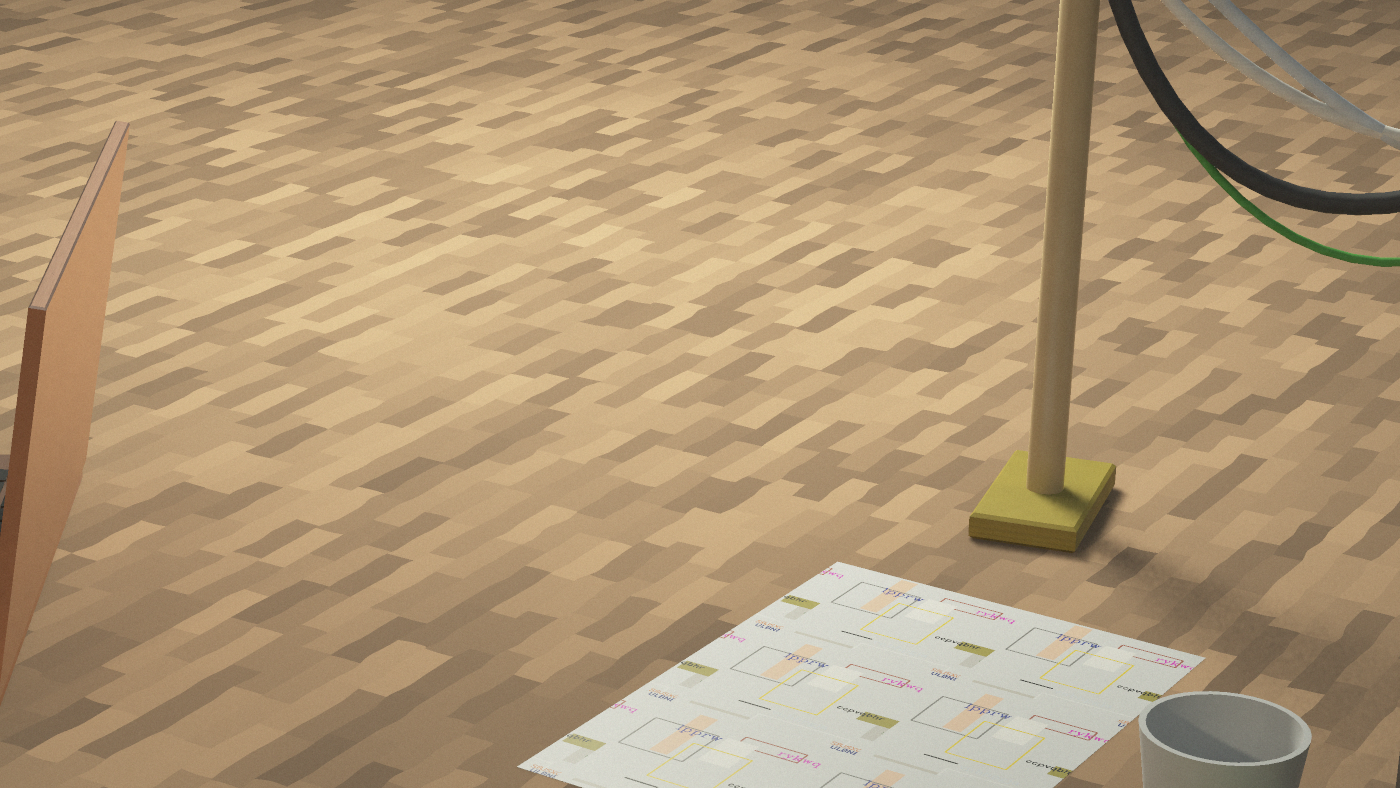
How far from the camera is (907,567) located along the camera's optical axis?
5.563 ft

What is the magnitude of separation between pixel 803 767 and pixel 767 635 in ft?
0.484

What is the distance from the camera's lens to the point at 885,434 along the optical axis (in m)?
1.885

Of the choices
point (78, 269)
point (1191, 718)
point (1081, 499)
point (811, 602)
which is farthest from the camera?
point (1081, 499)

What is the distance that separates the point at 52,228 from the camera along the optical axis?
2.218m

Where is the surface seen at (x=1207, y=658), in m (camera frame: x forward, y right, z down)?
(1.597, 0.252, 0.131)

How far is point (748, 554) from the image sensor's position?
1.706 meters

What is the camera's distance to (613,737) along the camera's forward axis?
1.492m

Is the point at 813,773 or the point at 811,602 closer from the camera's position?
the point at 813,773

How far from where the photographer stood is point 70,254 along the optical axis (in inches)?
58.95

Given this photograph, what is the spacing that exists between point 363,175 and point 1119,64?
738 mm

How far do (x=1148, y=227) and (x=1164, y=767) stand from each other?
102.2 cm

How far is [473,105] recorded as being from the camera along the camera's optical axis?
2567 millimetres

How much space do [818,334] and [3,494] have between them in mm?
566

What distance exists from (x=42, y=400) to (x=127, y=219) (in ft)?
2.594

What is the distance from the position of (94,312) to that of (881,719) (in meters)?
0.476

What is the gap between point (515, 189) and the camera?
2.344 metres

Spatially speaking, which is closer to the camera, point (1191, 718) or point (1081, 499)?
point (1191, 718)

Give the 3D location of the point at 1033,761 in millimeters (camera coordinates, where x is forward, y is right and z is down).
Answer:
(1482, 154, 169)

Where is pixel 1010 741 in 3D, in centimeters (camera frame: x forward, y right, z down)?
(150.1, 14.5, 16.2)

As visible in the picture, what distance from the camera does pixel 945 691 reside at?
1.551 meters

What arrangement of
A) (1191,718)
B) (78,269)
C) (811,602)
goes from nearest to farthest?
(1191,718) → (78,269) → (811,602)

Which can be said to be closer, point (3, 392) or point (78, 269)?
point (78, 269)
